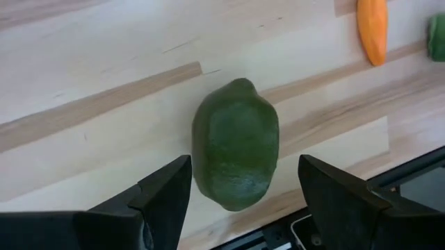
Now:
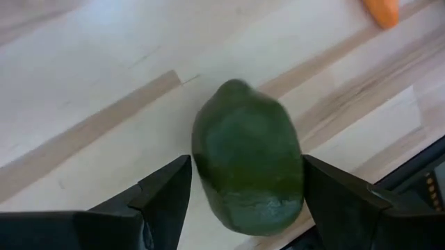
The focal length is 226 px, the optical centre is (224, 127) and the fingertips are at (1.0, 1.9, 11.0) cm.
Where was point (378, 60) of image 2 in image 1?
[364, 90]
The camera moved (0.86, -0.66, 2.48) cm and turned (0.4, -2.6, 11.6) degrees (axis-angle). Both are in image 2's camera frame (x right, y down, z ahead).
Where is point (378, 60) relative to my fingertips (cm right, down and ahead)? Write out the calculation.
Match in image 1: (364, 90)
Lens distortion: small, but the shift is too small to rely on once the turn is undone
Depth ≈ 14.4 cm
Right of the camera = (x - centre x) * depth / focal length = (378 - 224) * 14.4 / 226 = 9.8 cm
Down from the camera = (y - centre y) * depth / focal length = (60 - 127) * 14.4 / 226 = -4.3 cm
From the fingertips = (right, down, depth) - fingertips = (9.8, -4.3, 14.4) - (1.0, 1.9, 11.0) = (8.8, -6.2, 3.4) cm
Between the fingers? no
